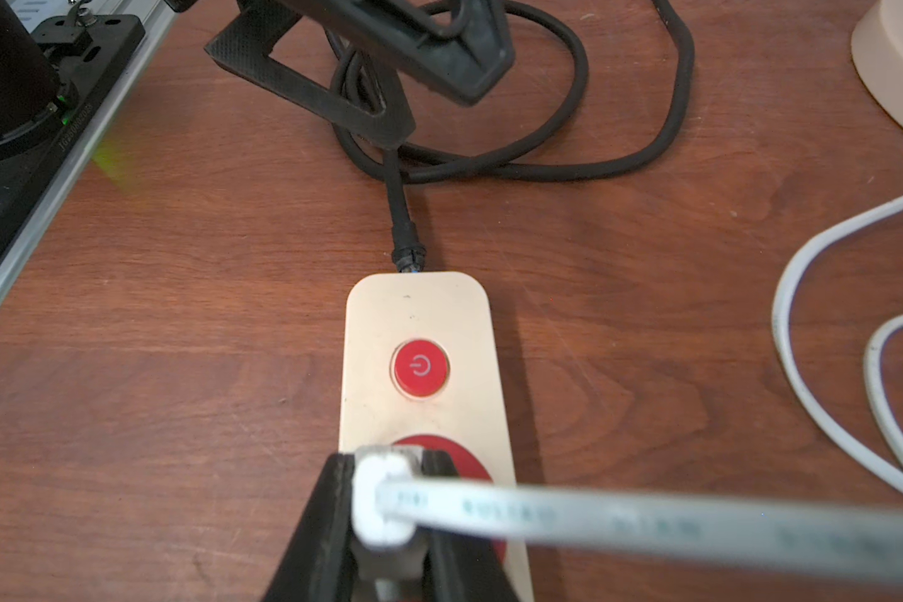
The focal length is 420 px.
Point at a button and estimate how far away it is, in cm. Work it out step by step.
Position in the image: (422, 366)
Edges: (393, 368), (448, 368)
Span in pixels = 448 - 393 = 55 px
True span ≈ 1.6 cm
Distance from the camera = focal length · true span / span in pixels = 420 · 1.6 / 55 = 12.2 cm
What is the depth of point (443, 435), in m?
0.11
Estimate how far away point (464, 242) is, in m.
0.17
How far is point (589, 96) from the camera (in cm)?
21.7
